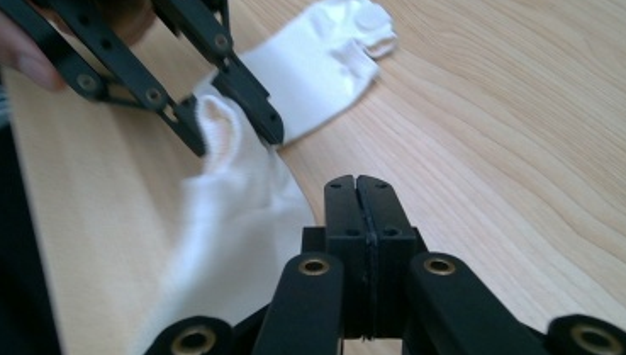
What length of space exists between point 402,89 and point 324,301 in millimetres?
197

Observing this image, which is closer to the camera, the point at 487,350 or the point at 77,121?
the point at 487,350

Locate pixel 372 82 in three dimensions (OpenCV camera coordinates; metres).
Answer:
(0.038, -0.061, 0.237)

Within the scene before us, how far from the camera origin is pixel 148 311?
0.17 metres

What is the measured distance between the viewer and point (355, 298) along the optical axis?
7.6 centimetres

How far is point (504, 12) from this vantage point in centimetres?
27.0

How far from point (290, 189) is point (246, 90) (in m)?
0.05

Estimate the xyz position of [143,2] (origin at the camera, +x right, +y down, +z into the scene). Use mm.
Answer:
(-74, -76, 163)

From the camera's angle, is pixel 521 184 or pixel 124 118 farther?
pixel 124 118

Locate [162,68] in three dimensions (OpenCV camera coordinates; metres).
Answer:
(-0.101, -0.073, 0.251)

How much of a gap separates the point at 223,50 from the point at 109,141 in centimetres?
10.8

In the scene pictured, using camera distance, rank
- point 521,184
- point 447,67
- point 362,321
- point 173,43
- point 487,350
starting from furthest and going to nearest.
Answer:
point 173,43, point 447,67, point 521,184, point 362,321, point 487,350

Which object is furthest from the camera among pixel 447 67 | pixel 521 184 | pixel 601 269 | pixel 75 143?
pixel 447 67

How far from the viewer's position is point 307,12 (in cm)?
27.5

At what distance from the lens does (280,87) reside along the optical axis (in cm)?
23.6

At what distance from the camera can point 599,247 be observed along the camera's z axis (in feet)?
0.56

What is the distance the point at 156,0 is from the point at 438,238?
0.16m

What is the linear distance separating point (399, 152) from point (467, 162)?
37mm

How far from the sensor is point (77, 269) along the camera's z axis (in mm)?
178

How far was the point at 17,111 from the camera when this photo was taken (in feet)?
0.77

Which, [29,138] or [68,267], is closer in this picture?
[68,267]

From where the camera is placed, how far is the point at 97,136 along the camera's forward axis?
22.1 centimetres

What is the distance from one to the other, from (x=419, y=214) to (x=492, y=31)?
6.40 inches
